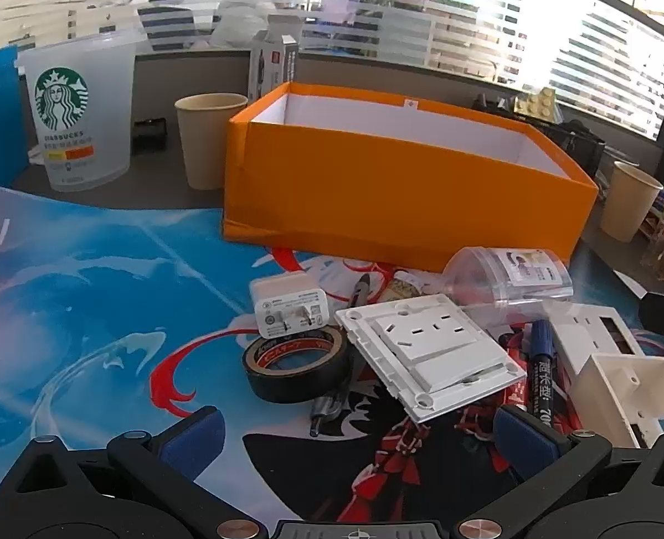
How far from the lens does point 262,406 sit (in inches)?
8.17

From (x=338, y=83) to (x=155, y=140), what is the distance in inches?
10.45

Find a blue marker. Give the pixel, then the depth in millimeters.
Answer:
(542, 359), 236 millimeters

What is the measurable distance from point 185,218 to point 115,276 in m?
0.098

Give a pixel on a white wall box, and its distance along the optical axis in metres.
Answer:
(648, 398), 0.210 metres

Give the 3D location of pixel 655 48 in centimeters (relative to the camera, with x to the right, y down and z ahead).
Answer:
(53.7, -40.1, 46.7)

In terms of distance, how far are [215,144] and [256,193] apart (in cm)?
12.6

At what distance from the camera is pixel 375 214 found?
303 mm

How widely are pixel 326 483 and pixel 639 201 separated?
0.498 m

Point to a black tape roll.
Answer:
(296, 367)

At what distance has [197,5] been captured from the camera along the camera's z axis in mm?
483

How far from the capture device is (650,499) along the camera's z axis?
49 mm

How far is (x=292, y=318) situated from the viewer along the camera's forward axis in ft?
0.696

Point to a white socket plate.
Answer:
(435, 353)

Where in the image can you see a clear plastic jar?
(506, 276)

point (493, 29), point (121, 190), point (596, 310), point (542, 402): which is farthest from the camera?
point (493, 29)

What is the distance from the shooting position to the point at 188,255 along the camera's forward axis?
315mm

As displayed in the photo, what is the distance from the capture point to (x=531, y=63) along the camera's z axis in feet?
1.707

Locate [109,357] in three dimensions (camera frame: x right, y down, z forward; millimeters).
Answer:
(-136, 50, 222)

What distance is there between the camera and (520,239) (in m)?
0.303

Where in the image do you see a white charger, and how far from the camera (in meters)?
(289, 306), 0.212 meters

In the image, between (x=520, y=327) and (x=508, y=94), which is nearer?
(x=520, y=327)

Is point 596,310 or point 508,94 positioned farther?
point 508,94
